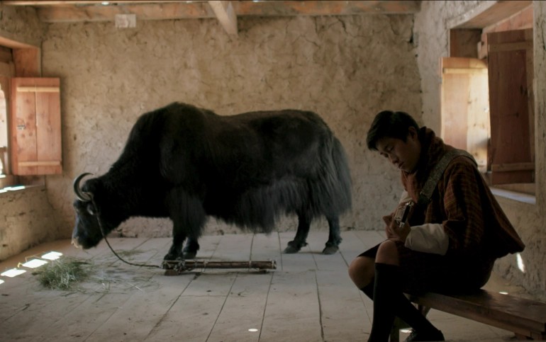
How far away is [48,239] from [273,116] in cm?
322

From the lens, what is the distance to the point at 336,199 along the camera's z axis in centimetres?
615

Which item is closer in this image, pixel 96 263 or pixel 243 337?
pixel 243 337

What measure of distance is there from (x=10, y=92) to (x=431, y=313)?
548 centimetres

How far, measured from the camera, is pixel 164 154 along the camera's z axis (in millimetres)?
5406

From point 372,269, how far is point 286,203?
337 centimetres

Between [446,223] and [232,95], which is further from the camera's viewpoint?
[232,95]

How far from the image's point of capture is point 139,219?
7.39 metres

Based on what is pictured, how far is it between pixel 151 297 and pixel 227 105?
3.51 metres

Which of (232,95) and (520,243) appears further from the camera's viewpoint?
(232,95)

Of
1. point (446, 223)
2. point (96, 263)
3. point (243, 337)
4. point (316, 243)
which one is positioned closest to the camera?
point (446, 223)

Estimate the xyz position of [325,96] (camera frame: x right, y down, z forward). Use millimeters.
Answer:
(656, -924, 7309)

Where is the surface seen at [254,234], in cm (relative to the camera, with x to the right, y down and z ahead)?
(-22, 76, 704)

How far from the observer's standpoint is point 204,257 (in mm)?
5891

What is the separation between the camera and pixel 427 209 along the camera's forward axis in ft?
8.49

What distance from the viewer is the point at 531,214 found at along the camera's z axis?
406 centimetres

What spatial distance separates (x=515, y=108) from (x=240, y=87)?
3.60m

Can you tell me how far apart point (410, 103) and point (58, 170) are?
4371 mm

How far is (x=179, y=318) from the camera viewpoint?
3691mm

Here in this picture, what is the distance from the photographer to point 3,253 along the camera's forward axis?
600 cm

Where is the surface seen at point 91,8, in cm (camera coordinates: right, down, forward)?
(-220, -197, 711)

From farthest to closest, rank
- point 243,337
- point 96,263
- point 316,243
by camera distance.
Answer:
point 316,243 → point 96,263 → point 243,337

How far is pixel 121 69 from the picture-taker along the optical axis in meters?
7.29
